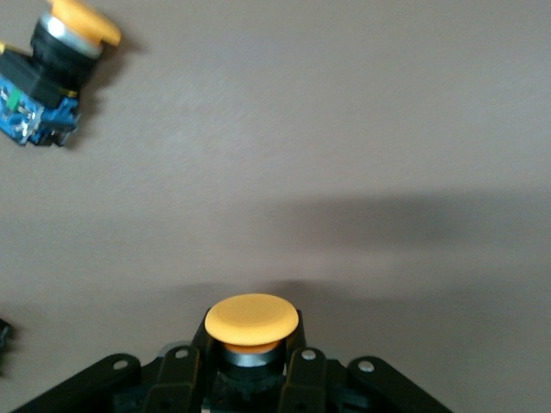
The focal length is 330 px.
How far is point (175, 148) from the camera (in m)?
0.20
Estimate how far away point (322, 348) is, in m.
0.20
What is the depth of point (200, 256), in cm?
20.4
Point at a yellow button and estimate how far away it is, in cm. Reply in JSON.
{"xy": [250, 318], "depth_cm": 13.1}
